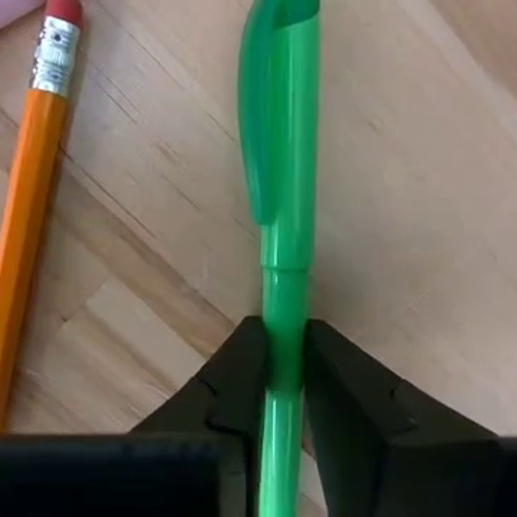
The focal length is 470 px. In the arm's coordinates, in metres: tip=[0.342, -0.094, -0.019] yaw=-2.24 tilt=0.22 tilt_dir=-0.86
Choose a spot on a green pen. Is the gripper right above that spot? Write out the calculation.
Green pen: at (280, 187)
Going straight down, the gripper lands at: (291, 343)
Offset right in the picture ≈ -0.004 m
Offset up in the picture ≈ 0.036 m
Picture right, in the arm's axes = (cos(yaw), sin(yaw)) = (cos(-2.24), sin(-2.24)) = (-0.620, -0.784)
Picture up, in the arm's axes = (-sin(yaw), cos(yaw)) = (0.784, -0.620)
Move = offset right · picture right + offset up · picture up = -0.004 · (-0.620, -0.784) + 0.036 · (0.784, -0.620) = (0.031, -0.019) m
Target = tip + move = (0.342, -0.094) + (0.031, -0.019) = (0.373, -0.113) m
Distance to move = √(0.031² + (-0.019)²) = 0.036 m
Lined up (within 0.02 m)? 0.036 ≥ 0.02, so no
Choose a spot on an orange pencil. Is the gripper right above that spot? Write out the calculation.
Orange pencil: at (16, 259)
Going straight down, the gripper lands at: (291, 343)
Offset right in the picture ≈ -0.057 m
Offset up in the picture ≈ 0.022 m
Picture right, in the arm's axes = (cos(yaw), sin(yaw)) = (cos(-2.24), sin(-2.24)) = (-0.620, -0.784)
Picture up, in the arm's axes = (-sin(yaw), cos(yaw)) = (0.784, -0.620)
Move = offset right · picture right + offset up · picture up = -0.057 · (-0.620, -0.784) + 0.022 · (0.784, -0.620) = (0.053, 0.031) m
Target = tip + move = (0.342, -0.094) + (0.053, 0.031) = (0.395, -0.063) m
Distance to move = √(0.053² + 0.031²) = 0.061 m
Lined up (within 0.02 m)? 0.061 ≥ 0.02, so no
